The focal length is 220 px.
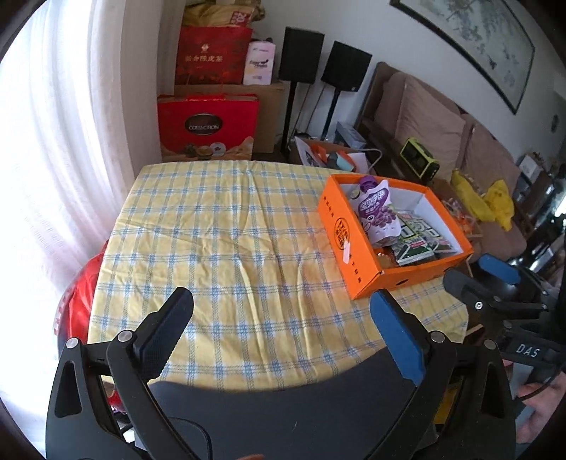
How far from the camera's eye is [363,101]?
1.002 metres

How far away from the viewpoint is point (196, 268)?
0.257 m

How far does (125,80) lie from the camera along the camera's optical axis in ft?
0.862

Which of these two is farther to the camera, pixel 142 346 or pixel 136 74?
pixel 136 74

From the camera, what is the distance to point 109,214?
36.2 cm

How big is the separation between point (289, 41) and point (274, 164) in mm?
541

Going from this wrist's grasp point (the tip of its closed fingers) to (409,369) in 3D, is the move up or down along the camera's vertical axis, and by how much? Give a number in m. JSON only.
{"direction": "down", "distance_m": 0.018}

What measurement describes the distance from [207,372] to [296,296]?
5.48 inches

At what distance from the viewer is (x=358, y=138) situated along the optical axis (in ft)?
3.113

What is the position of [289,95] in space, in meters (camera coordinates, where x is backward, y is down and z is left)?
(-0.804, -0.562, -0.034)

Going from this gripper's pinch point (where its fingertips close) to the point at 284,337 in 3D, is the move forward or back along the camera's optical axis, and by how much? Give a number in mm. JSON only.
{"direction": "forward", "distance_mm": 89}

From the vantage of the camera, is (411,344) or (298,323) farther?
(298,323)

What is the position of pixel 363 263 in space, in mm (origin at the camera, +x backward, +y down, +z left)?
(-239, 41, -96)

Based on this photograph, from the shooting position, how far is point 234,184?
37.2 cm

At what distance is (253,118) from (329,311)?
571 millimetres

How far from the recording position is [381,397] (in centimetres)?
15.8

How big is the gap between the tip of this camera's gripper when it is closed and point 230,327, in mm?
127

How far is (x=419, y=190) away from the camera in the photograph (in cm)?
38.4

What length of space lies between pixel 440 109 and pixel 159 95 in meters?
1.256

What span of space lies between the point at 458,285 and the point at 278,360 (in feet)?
0.602

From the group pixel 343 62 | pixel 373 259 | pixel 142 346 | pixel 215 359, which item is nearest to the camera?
pixel 142 346

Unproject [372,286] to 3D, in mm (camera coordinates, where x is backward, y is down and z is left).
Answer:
(-238, 69, -108)

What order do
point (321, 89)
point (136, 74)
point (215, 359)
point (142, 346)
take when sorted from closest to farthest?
point (142, 346), point (215, 359), point (136, 74), point (321, 89)

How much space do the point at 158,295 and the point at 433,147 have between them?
3.944ft

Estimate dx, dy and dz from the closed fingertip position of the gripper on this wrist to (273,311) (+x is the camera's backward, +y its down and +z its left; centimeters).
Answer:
(-10.7, 6.1, 0.8)

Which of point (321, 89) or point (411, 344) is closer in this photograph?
point (411, 344)

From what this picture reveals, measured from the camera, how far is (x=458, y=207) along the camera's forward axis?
2.501ft
